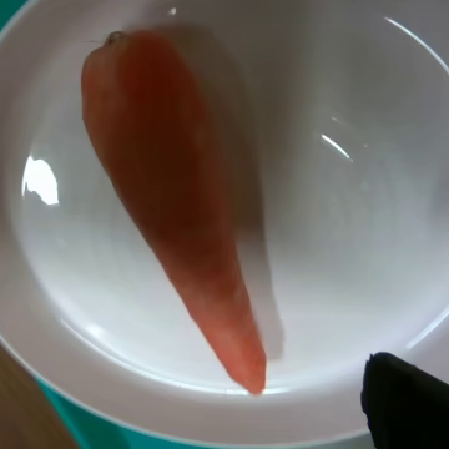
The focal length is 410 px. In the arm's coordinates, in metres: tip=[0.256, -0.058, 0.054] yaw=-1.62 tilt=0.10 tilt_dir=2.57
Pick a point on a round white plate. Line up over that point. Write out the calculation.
Round white plate: pixel (395, 198)
Where the gripper would land: (175, 271)
Gap right in the image ~ 0.070 m
Gap up in the image ~ 0.018 m
Image right, in the arm's axes = (cos(yaw), sin(yaw)) = (cos(-1.62), sin(-1.62)) = (-0.049, -0.999)
Image up, in the arm's axes = (-sin(yaw), cos(yaw)) = (0.999, -0.049)
Move = gap right * image right + gap up * image up = 0.070 * (-0.049, -0.999) + 0.018 * (0.999, -0.049) = (0.015, -0.071) m
Goal = tip + move = (0.256, -0.058) + (0.015, -0.071) = (0.271, -0.129) m
Distance to move = sqrt(0.015**2 + (-0.071)**2) = 0.073 m
Already lined up (within 0.02 m)? 0.073 >= 0.02, so no
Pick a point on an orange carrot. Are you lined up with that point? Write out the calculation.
Orange carrot: pixel (171, 213)
Where the gripper would land: (175, 271)
Gap right in the image ~ -0.002 m
Gap up in the image ~ 0.021 m
Image right, in the arm's axes = (cos(yaw), sin(yaw)) = (cos(-1.62), sin(-1.62)) = (-0.049, -0.999)
Image up, in the arm's axes = (-sin(yaw), cos(yaw)) = (0.999, -0.049)
Move = gap right * image right + gap up * image up = -0.002 * (-0.049, -0.999) + 0.021 * (0.999, -0.049) = (0.021, 0.001) m
Goal = tip + move = (0.256, -0.058) + (0.021, 0.001) = (0.277, -0.057) m
Distance to move = sqrt(0.021**2 + 0.001**2) = 0.021 m
Lined up (within 0.02 m)? 0.021 >= 0.02, so no
